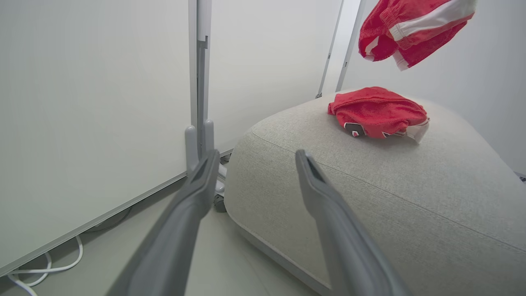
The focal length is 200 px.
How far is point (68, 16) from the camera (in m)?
0.322
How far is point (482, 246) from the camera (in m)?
0.234
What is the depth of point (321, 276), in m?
0.374
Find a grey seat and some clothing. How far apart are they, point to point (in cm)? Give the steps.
Grey seat: pixel (433, 193), depth ≈ 28.1 cm
Clothing: pixel (375, 113), depth ≈ 35.7 cm
Gap across the image ≈ 13.3 cm
Depth gap = 35.7 − 28.1 = 7.6 cm
Total distance = √(gap across the image² + depth gap²) = √(13.3² + 7.6²) = 15.3 cm
